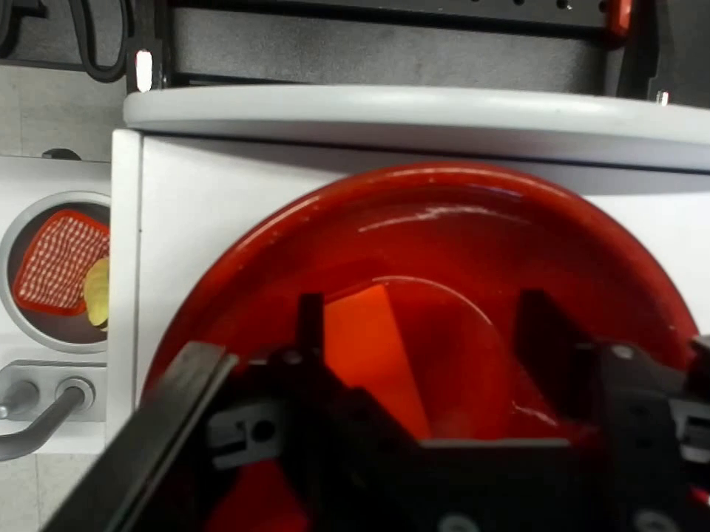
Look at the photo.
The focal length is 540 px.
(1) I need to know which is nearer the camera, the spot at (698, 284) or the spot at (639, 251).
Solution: spot at (639, 251)
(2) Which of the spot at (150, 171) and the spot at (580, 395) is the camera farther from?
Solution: spot at (150, 171)
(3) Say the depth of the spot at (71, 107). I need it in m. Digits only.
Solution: 0.93
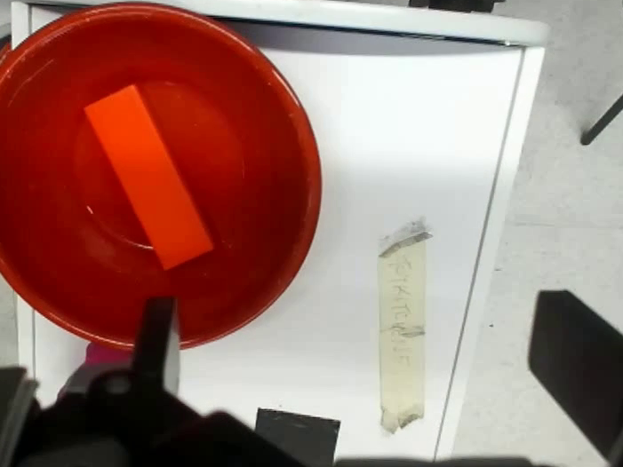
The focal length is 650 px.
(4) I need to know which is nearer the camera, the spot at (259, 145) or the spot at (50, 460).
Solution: spot at (50, 460)
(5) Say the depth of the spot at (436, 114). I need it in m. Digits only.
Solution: 0.33
